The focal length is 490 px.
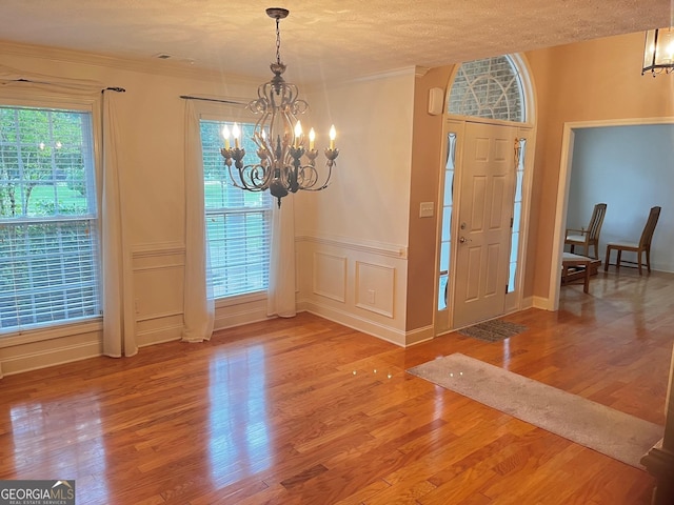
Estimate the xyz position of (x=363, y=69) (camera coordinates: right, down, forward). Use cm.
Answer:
(23, -156, 416)

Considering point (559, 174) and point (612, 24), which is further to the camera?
point (559, 174)

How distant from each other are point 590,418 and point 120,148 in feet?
13.0

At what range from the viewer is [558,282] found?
549 centimetres

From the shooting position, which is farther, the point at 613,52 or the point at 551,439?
the point at 613,52

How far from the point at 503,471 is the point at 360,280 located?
244cm

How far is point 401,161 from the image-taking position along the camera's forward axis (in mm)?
4211

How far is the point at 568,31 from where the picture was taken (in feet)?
9.46

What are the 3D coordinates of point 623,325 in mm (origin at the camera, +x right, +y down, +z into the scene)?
(2953, 753, 5023)

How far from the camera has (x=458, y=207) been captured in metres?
4.59

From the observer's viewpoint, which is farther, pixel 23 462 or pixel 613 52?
pixel 613 52

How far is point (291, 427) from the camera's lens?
3012mm

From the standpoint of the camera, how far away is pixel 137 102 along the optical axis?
405cm

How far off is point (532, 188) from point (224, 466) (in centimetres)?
426

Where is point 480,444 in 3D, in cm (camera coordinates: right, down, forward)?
(84, 113, 286)

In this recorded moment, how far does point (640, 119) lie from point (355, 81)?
8.97 feet

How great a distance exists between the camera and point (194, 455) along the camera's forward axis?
2723 millimetres

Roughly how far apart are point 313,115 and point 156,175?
5.77 ft

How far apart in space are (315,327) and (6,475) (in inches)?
111

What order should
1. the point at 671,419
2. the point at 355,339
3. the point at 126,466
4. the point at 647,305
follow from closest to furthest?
the point at 671,419
the point at 126,466
the point at 355,339
the point at 647,305

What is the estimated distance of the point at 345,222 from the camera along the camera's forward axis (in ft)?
16.0

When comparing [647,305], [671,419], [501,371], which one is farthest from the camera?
[647,305]

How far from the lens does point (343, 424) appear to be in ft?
10.0
